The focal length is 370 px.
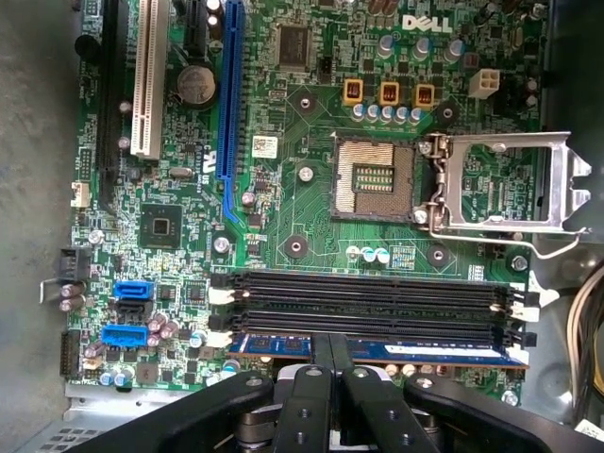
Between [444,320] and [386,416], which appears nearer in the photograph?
[386,416]

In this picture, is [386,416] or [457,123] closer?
[386,416]

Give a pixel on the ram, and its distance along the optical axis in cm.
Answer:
(425, 350), 17.8 cm

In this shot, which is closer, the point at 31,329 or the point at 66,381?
the point at 31,329

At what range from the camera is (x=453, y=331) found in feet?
0.628

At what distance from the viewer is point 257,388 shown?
0.106 m

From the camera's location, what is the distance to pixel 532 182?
19.6 cm

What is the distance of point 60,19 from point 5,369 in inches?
6.63

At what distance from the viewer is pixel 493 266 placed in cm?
19.7

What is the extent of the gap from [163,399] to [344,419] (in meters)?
0.137

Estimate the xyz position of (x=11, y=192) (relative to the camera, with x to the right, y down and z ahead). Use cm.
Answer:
(-12.7, -1.6, 16.1)

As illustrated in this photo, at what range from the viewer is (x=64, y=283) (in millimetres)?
191

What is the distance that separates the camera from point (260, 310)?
19.2cm

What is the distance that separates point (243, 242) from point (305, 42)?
0.359 ft

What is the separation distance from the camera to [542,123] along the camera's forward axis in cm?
20.4

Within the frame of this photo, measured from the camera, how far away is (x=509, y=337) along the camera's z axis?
0.600 ft

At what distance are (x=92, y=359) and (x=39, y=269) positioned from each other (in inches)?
2.13

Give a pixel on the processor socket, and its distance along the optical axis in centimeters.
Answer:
(377, 180), 19.5 centimeters

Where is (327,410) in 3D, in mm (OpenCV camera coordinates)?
(6, 45, 93)
